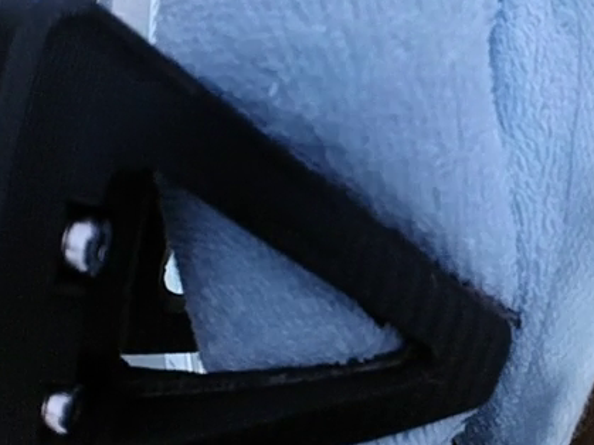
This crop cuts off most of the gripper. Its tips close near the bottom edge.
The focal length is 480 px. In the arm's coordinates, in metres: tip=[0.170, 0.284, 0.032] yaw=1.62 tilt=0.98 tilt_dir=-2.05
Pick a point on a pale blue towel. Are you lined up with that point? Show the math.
Pale blue towel: at (427, 12)
Going straight down, the gripper lands at: (440, 400)
Offset right in the image ≈ 0.034 m (measured in the arm's xy plane; from this camera angle, the point appears left of the landing spot)
Offset up in the image ≈ 0.074 m
Image right, in the arm's axes = (cos(yaw), sin(yaw)) = (cos(1.62), sin(1.62)) = (-0.049, 0.999)
Image up, in the arm's axes = (-sin(yaw), cos(yaw)) = (-0.999, -0.049)
Move = offset right × image right + offset up × image up = 0.034 × (-0.049, 0.999) + 0.074 × (-0.999, -0.049) = (-0.076, 0.030) m
Target = tip + move = (0.170, 0.284) + (-0.076, 0.030) = (0.094, 0.314) m
Length of the move = √((-0.076)² + 0.030²) = 0.082 m
Lined up (within 0.02 m)? 0.082 ≥ 0.02, so no
